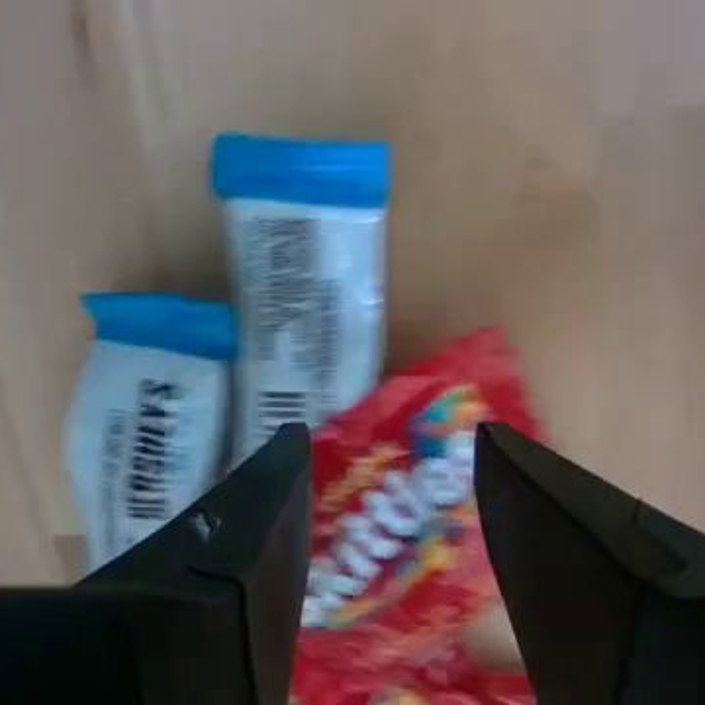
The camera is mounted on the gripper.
How far in front of the end effector tip, along its axis, is the red candy packet? Tell me briefly.
Roughly 1.3 cm.
Within 5 cm, is the end effector aimed at the red candy packet?
Yes.
